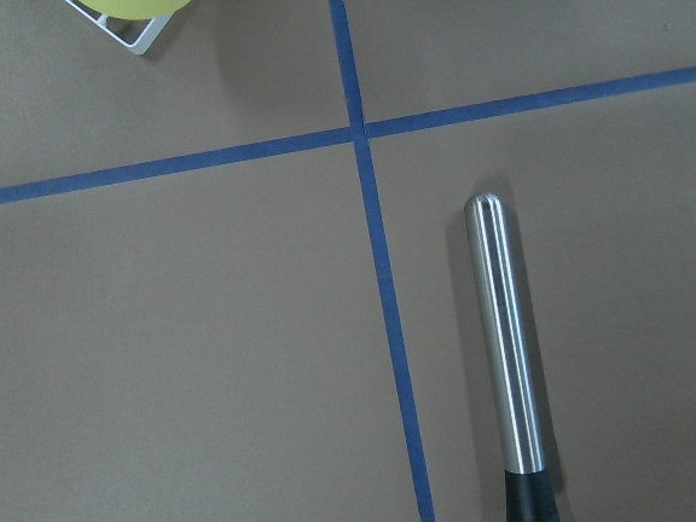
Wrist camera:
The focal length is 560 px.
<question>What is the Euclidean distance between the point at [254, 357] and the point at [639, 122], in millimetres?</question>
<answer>289 mm.</answer>
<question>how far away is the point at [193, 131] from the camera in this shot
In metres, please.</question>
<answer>0.360 m.</answer>
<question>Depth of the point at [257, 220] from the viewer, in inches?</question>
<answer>14.2 in.</answer>
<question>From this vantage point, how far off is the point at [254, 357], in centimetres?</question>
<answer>36.0 cm.</answer>
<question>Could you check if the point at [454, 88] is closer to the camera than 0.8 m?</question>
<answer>Yes.</answer>
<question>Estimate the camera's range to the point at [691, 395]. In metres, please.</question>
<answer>0.359 m.</answer>
